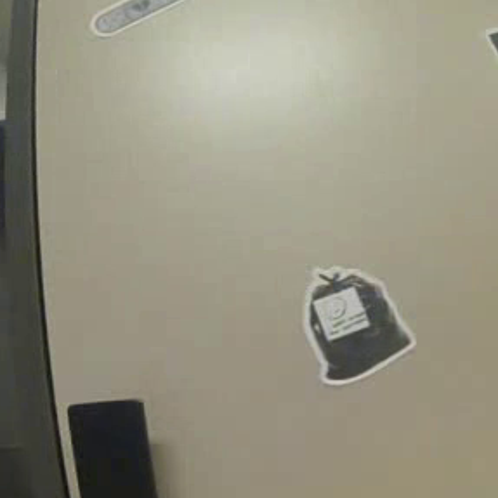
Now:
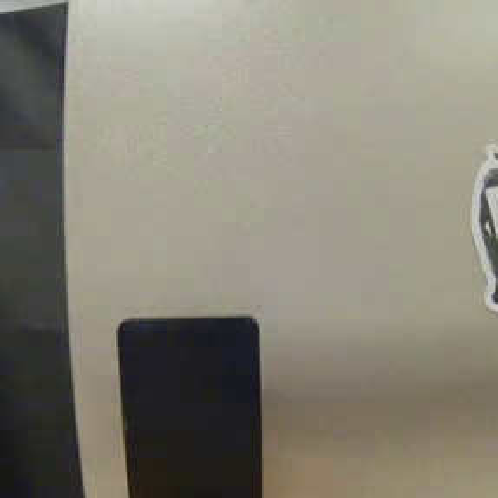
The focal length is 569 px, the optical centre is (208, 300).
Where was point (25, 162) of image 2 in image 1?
out of view
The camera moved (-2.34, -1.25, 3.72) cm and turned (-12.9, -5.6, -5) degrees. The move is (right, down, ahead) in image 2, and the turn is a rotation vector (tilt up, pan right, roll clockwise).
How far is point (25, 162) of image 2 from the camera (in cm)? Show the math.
In image 1: out of view, so can't triangulate
Depth ≈ 100.3 cm
